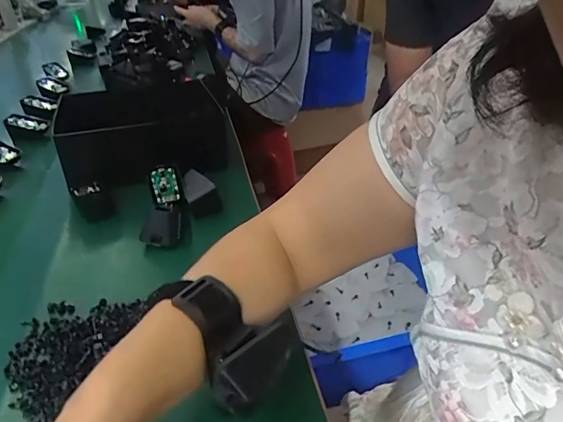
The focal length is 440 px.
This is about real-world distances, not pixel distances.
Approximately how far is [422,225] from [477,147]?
0.050 metres

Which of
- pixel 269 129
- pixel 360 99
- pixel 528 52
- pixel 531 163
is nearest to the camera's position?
pixel 528 52

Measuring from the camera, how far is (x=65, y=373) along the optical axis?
0.349m

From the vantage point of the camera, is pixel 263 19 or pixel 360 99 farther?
pixel 360 99

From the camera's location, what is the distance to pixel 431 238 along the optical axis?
0.241 metres

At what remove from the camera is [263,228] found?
0.338 m

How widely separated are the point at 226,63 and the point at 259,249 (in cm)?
106.5

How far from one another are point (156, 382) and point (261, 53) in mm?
1051

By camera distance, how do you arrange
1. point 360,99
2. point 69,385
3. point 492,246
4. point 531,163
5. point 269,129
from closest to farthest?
point 531,163 < point 492,246 < point 69,385 < point 269,129 < point 360,99

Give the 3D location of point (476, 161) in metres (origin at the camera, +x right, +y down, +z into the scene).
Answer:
(0.100, -0.025, 0.228)

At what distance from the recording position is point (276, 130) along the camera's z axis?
4.425 ft

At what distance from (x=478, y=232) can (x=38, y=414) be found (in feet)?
1.083

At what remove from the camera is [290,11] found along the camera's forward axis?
1099 millimetres

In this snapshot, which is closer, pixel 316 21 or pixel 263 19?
pixel 263 19

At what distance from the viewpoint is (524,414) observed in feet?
0.698

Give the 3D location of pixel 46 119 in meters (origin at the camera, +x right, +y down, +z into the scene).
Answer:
(-0.421, -0.163, 0.773)

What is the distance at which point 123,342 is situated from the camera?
25.5 centimetres

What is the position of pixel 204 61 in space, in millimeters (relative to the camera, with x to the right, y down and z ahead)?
(-200, -390, 1135)

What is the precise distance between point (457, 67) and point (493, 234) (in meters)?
0.091

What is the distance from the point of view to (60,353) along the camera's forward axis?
14.37 inches

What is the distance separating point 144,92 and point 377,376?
0.569 m

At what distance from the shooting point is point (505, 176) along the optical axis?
0.220m

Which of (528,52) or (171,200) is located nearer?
(528,52)
